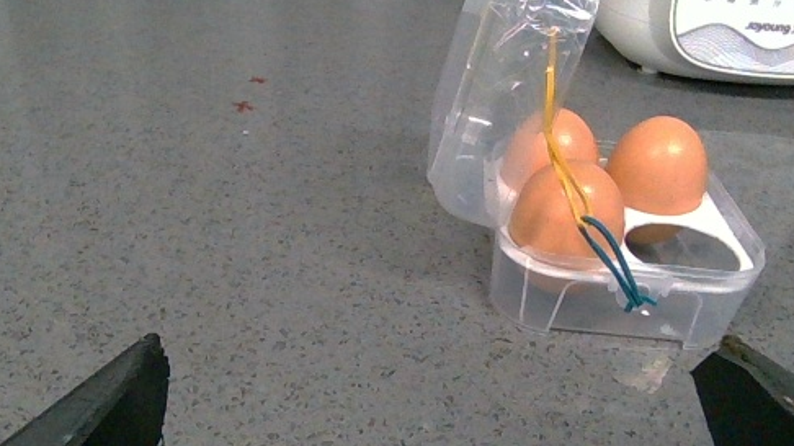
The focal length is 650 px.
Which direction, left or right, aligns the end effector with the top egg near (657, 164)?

Right

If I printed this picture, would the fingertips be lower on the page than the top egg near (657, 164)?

Yes

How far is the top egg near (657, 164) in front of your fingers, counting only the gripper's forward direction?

Approx. 16.5 cm

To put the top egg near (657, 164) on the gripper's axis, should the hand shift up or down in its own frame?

Down

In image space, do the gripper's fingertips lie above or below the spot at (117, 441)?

Above

